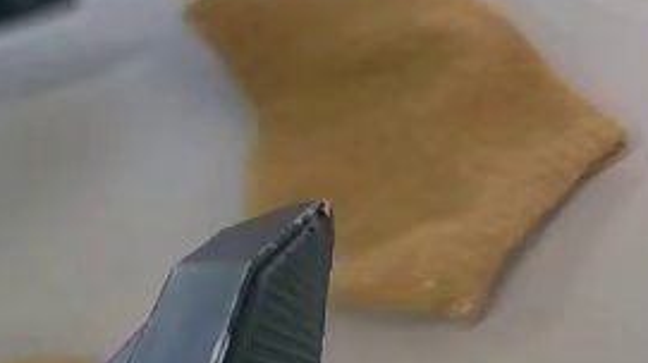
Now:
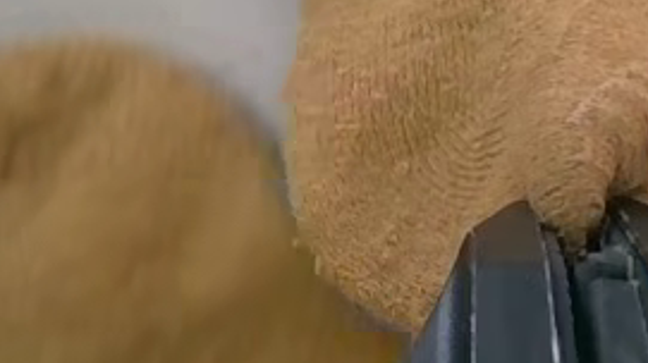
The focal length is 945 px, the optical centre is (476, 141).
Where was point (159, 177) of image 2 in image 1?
out of view
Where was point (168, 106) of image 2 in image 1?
out of view
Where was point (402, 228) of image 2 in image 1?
out of view
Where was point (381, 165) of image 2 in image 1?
out of view
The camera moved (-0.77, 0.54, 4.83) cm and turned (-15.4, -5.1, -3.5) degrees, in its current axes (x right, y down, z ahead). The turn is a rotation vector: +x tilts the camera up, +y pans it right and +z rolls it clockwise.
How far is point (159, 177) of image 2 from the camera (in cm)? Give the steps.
In image 1: out of view, so can't triangulate
Estimated depth: about 13.7 cm
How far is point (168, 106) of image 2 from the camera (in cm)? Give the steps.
In image 1: out of view, so can't triangulate
Estimated depth: about 14.4 cm
